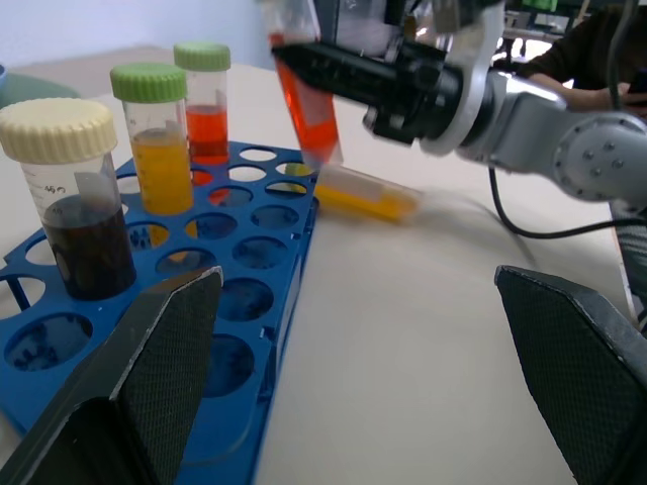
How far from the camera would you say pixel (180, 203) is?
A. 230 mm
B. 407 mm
A.
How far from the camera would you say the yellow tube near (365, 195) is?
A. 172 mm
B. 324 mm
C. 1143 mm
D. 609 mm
B.
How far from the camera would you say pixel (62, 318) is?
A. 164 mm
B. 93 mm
A.
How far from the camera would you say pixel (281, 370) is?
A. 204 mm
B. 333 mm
A.
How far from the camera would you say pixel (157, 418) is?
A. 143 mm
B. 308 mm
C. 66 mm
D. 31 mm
C.
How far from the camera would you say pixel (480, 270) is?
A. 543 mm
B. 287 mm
B.
